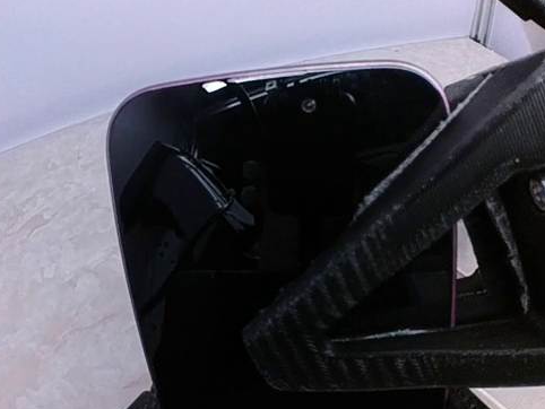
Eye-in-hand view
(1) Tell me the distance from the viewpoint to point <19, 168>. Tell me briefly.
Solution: In camera coordinates, point <19, 168> has a depth of 46.0 centimeters.
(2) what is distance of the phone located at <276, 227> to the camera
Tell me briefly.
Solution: The range from the camera to the phone located at <276, 227> is 7.9 centimeters.
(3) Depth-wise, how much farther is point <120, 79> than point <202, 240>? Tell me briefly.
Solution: From the viewpoint, point <120, 79> is farther than point <202, 240> by approximately 45.9 centimeters.
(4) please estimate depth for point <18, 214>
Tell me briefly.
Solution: From the viewpoint of this photo, point <18, 214> is 39.4 centimeters away.
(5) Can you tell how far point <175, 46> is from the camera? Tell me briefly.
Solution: The estimated depth of point <175, 46> from the camera is 54.2 centimeters.
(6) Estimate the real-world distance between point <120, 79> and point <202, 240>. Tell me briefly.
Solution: The real-world distance between point <120, 79> and point <202, 240> is approximately 53.9 centimeters.
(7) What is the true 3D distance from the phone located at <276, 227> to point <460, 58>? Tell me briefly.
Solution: Between the phone located at <276, 227> and point <460, 58>, the distance is 66.9 centimeters.
